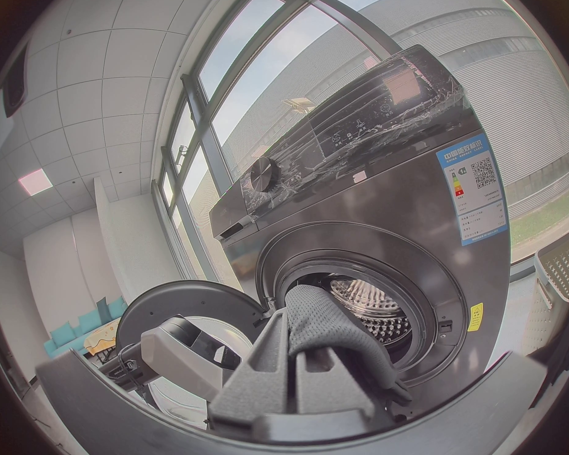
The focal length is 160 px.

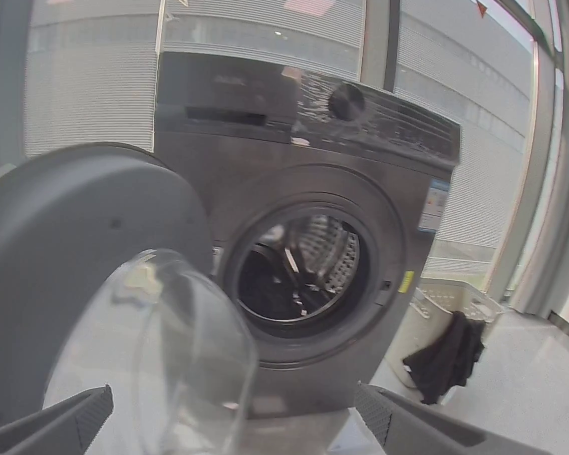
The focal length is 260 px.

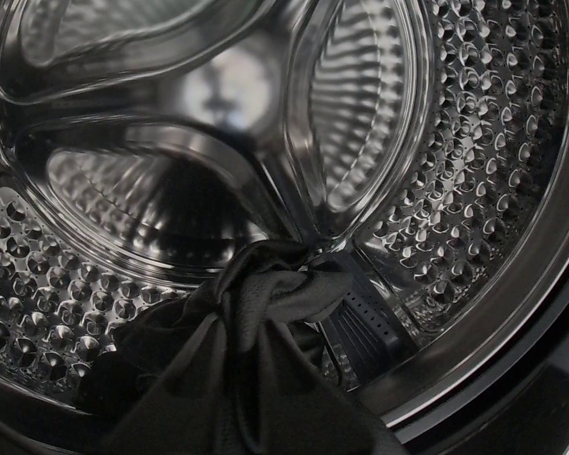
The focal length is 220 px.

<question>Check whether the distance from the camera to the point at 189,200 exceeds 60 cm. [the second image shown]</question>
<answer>nope</answer>
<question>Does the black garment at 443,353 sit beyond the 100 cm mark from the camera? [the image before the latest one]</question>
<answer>nope</answer>
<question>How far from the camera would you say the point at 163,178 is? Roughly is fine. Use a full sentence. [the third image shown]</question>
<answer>Seen from the camera, the point at 163,178 lies at a depth of 21 cm.</answer>
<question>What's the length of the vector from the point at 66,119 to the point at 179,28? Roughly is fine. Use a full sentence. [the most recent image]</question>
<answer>The direct distance between the point at 66,119 and the point at 179,28 works out to 14 cm.</answer>
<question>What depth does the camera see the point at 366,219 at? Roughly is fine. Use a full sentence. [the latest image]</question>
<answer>The image puts the point at 366,219 at a depth of 33 cm.</answer>
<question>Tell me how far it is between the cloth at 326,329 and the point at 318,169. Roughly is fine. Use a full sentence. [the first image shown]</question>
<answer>Going straight from the cloth at 326,329 to the point at 318,169 covers 19 cm.</answer>
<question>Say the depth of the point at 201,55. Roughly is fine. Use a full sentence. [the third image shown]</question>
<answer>The image puts the point at 201,55 at a depth of 13 cm.</answer>
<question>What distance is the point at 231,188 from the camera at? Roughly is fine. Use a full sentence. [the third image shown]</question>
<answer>In camera coordinates, the point at 231,188 has a depth of 23 cm.</answer>
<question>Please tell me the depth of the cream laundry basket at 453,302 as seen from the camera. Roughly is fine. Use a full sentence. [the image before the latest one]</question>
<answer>From where the picture was taken, the cream laundry basket at 453,302 is about 107 cm away.</answer>
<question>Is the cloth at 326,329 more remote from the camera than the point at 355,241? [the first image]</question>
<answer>nope</answer>
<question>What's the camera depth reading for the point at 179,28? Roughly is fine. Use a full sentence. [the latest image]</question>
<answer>Relative to the camera, the point at 179,28 sits at a depth of 11 cm.</answer>
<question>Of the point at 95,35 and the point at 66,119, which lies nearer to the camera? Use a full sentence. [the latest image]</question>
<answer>Of the point at 95,35 and the point at 66,119, nearest the camera position is the point at 95,35.</answer>
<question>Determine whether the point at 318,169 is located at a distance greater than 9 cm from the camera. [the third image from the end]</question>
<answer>yep</answer>
